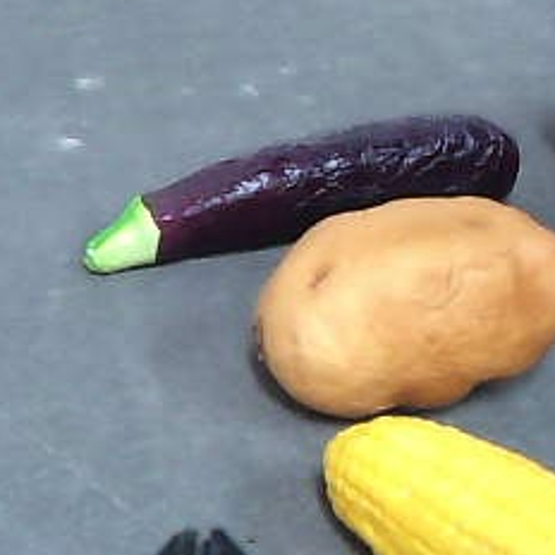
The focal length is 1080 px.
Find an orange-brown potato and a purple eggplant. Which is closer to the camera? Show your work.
Orange-brown potato: at (407, 302), depth ≈ 29.7 cm
Purple eggplant: at (259, 199), depth ≈ 39.3 cm
Comparison: 29.7 < 39.3
Closer: orange-brown potato
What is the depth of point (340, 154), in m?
0.401
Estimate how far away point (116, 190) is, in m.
0.450
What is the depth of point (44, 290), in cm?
38.6
